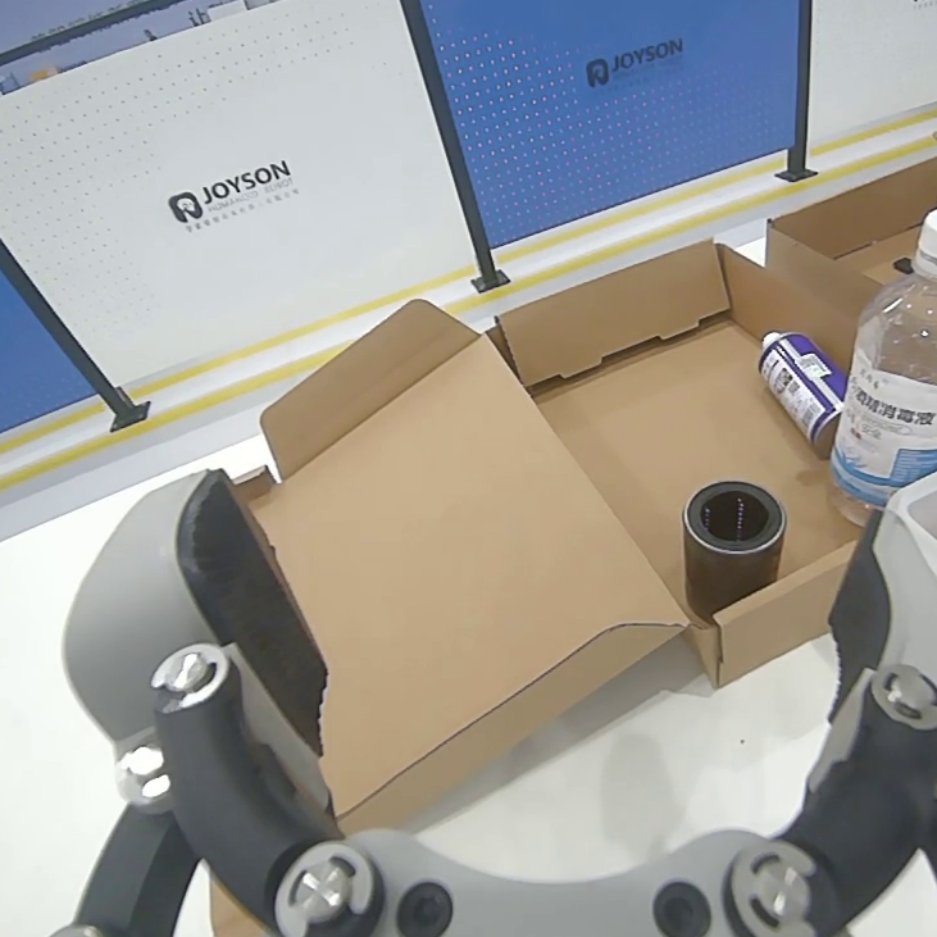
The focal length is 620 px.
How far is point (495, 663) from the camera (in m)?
0.309
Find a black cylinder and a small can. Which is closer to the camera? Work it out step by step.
Black cylinder: pixel (733, 521), depth ~ 32.5 cm
Small can: pixel (796, 369), depth ~ 42.5 cm
Depths: 32.5 < 42.5
Answer: black cylinder
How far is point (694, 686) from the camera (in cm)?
32.8
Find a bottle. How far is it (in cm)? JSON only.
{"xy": [927, 341], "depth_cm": 28.1}
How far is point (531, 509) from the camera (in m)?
0.361
